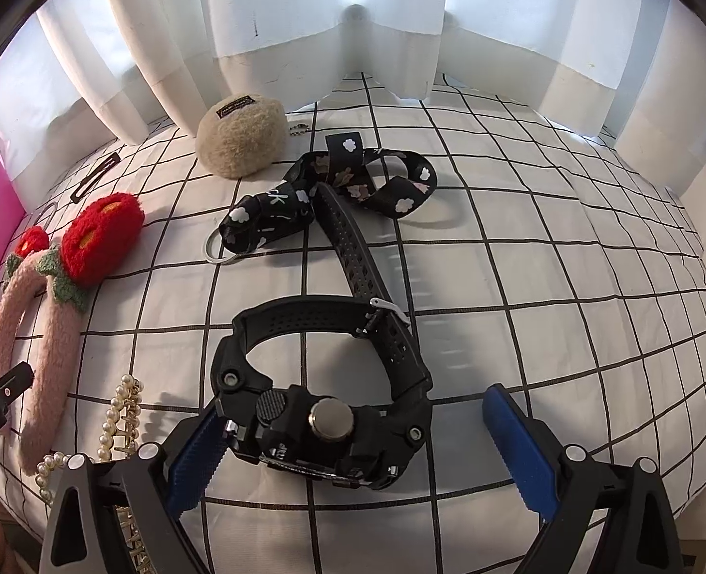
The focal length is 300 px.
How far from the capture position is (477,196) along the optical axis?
6.47 inches

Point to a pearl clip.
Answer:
(120, 418)

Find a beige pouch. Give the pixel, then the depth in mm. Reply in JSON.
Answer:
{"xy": [241, 135], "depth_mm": 153}

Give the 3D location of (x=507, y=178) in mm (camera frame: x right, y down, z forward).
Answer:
(103, -76, 174)

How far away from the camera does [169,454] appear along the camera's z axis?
0.062 m

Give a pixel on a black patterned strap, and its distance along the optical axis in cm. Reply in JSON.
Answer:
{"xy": [345, 156], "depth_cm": 15.0}

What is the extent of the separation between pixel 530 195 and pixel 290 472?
0.676 feet

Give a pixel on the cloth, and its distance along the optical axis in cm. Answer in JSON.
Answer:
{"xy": [556, 273], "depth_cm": 13.6}

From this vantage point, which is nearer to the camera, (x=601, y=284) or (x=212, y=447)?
(x=212, y=447)

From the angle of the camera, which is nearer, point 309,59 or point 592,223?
point 592,223

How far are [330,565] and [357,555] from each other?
0.45 inches

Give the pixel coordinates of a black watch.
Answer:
(324, 394)

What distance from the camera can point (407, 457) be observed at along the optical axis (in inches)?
2.79

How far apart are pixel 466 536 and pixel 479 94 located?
35.9 cm

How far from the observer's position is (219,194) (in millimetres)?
174

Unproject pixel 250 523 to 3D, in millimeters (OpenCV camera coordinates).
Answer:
(-42, 91, 84)

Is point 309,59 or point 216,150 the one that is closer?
point 216,150

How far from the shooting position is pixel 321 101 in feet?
0.761

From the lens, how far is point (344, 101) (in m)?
0.231

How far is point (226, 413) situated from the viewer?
0.240 ft

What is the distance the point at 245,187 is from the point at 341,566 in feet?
0.676

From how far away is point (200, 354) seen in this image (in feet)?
0.397
